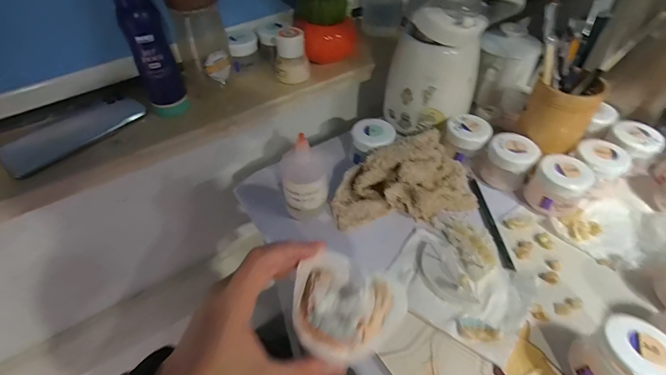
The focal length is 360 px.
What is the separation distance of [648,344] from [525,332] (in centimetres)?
7.9

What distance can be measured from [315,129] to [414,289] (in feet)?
1.192

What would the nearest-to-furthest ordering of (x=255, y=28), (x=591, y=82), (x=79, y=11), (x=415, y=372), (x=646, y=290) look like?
(x=415, y=372) < (x=646, y=290) < (x=591, y=82) < (x=79, y=11) < (x=255, y=28)

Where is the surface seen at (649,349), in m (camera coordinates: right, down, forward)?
(0.214, 0.110, 0.252)

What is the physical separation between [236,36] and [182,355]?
1.396ft

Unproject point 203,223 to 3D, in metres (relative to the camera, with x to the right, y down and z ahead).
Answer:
(-0.220, 0.062, 0.606)

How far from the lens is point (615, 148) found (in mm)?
401

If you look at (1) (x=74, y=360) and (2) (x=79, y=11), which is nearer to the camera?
(2) (x=79, y=11)

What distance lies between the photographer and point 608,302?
13.02 inches

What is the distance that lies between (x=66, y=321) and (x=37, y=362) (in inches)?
2.69

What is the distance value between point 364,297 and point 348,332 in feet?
0.084

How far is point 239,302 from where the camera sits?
8.62 inches

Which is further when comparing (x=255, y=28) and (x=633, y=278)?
(x=255, y=28)

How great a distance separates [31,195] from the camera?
379 millimetres

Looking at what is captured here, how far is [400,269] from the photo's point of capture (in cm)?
35.6

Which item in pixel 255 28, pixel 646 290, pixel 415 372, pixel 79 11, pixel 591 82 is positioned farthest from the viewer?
pixel 255 28

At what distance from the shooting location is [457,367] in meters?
0.294

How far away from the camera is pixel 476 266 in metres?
0.347

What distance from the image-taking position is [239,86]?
502mm

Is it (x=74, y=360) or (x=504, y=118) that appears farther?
(x=74, y=360)

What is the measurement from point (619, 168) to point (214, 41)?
499 millimetres

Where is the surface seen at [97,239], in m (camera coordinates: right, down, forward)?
(-0.344, 0.077, 0.514)

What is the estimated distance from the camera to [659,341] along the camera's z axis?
258mm
